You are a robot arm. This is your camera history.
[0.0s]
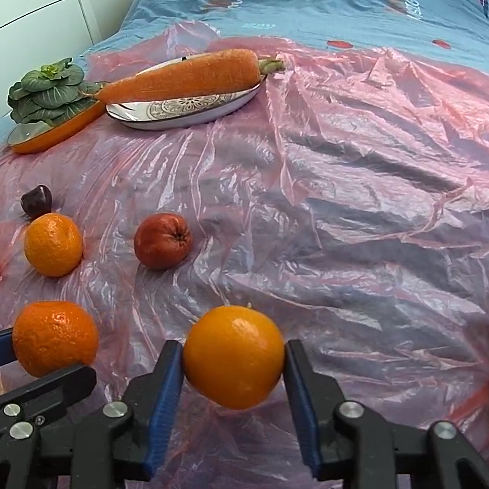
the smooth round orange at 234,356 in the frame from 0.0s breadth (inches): 1.4
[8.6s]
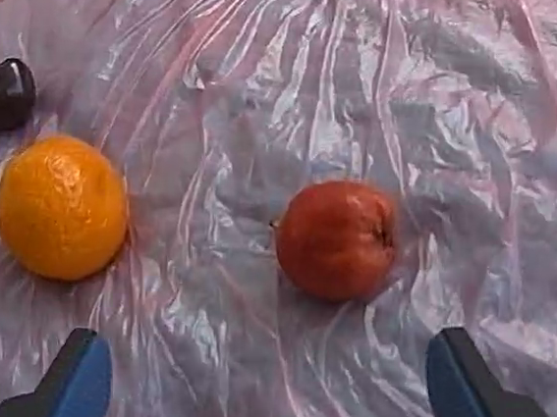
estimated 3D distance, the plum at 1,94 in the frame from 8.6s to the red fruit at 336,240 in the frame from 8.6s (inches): 5.9
